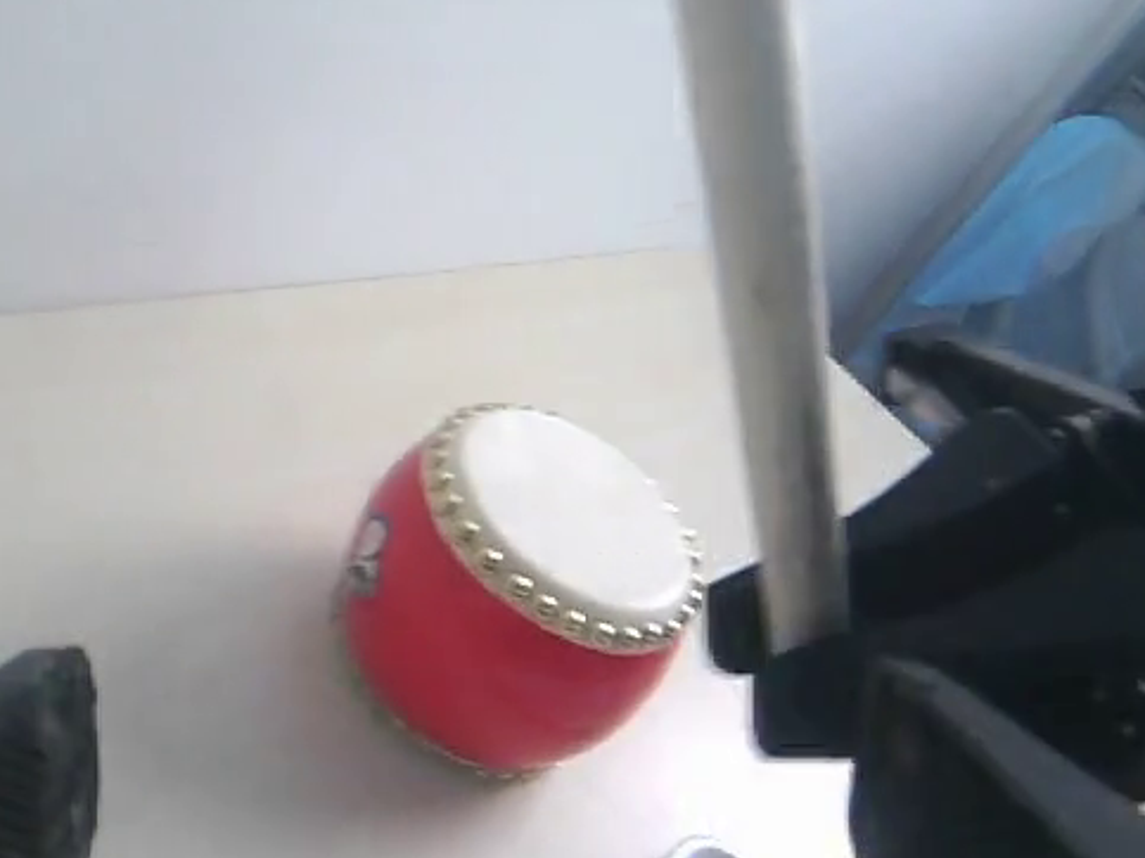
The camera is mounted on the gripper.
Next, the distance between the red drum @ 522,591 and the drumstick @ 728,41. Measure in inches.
10.7 inches
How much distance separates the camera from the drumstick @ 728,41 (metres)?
0.160 metres
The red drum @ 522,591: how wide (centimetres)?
14.0 centimetres
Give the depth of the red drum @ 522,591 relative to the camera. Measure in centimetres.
40.8 centimetres
